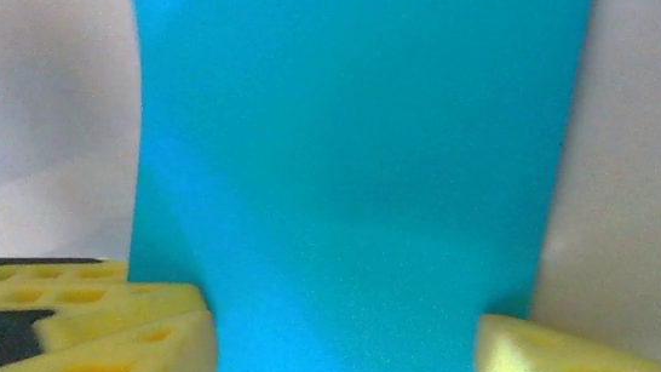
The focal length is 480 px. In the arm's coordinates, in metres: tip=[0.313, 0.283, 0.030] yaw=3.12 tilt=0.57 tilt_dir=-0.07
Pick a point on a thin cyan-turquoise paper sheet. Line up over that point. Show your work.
Thin cyan-turquoise paper sheet: at (361, 40)
Where the gripper would land: (374, 304)
Gap right in the image ≈ -0.006 m
Gap up in the image ≈ 0.055 m
Image right, in the arm's axes = (cos(yaw), sin(yaw)) = (cos(3.12), sin(3.12)) = (-1.000, 0.022)
Image up, in the arm's axes = (-sin(yaw), cos(yaw)) = (-0.022, -1.000)
Move = gap right × image right + gap up × image up = -0.006 × (-1.000, 0.022) + 0.055 × (-0.022, -1.000) = (0.005, -0.055) m
New position = tip + move = (0.313, 0.283) + (0.005, -0.055) = (0.318, 0.228) m
Distance to move = √(0.005² + (-0.055)²) = 0.055 m
Lined up before the move (within 0.02 m)? 0.055 ≥ 0.02, so no
